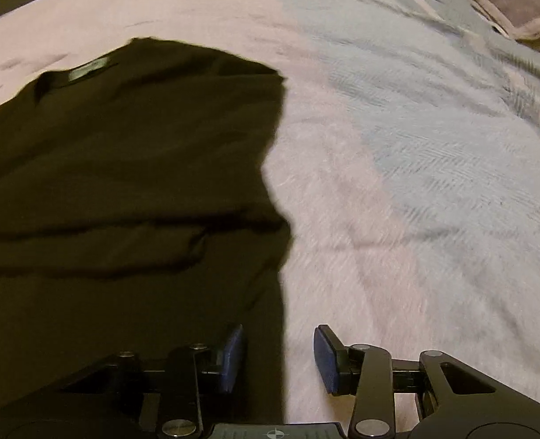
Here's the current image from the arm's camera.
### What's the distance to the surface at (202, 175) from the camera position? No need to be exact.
Judging by eye, the surface at (202, 175) is 0.25 m from the camera.

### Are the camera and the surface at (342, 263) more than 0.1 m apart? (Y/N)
Y

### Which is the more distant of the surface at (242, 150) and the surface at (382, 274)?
Between the surface at (382, 274) and the surface at (242, 150), the one that lies farther from the camera is the surface at (242, 150).

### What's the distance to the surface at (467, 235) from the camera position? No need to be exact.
The surface at (467, 235) appears at a camera distance of 0.23 m.

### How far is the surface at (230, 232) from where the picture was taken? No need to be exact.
The surface at (230, 232) appears at a camera distance of 0.23 m.

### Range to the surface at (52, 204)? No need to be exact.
The range from the camera to the surface at (52, 204) is 0.24 m.

